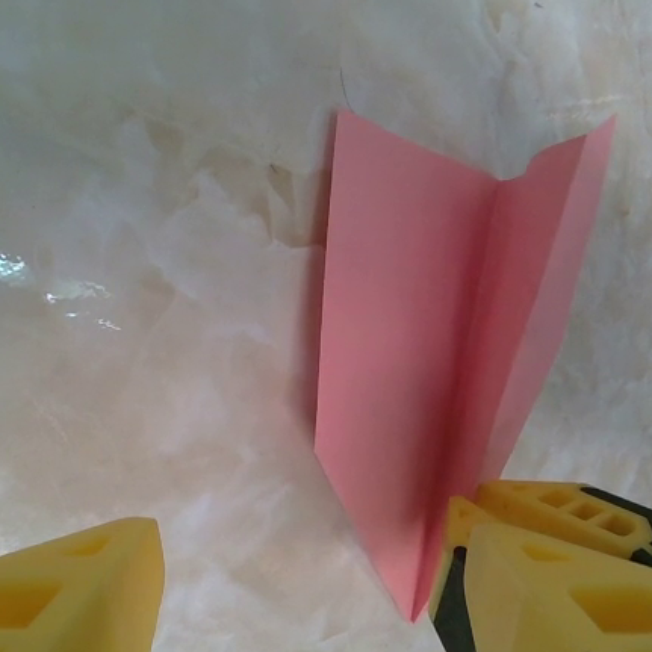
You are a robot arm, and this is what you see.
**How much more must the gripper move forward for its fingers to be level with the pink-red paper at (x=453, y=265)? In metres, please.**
0.146 m.

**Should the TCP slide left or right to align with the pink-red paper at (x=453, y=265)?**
Right.

